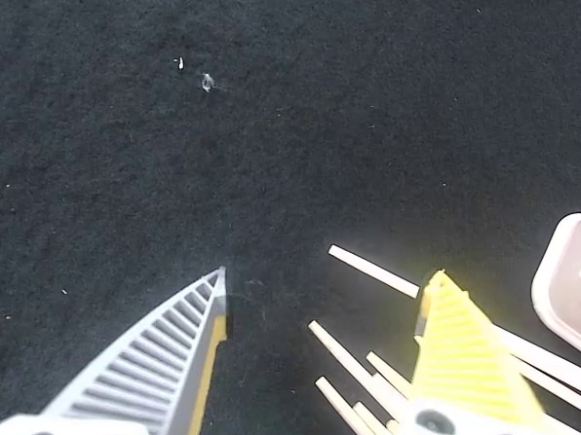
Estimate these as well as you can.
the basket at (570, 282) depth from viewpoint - 21.6 cm.
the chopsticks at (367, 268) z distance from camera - 21.2 cm.
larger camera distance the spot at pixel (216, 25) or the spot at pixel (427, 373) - The spot at pixel (216, 25).
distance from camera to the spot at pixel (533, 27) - 29.2 cm.
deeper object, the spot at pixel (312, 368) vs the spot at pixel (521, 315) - The spot at pixel (521, 315).
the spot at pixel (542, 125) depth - 26.6 cm.
